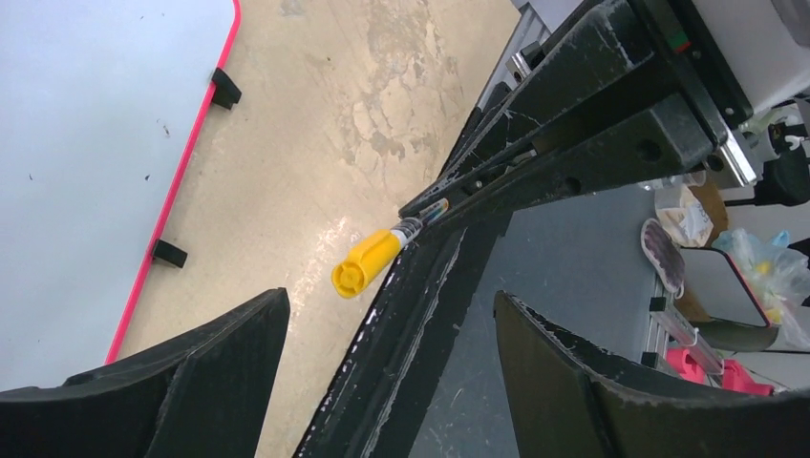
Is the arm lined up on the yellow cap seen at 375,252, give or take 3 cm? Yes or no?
Yes
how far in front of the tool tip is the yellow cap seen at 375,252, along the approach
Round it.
1 cm
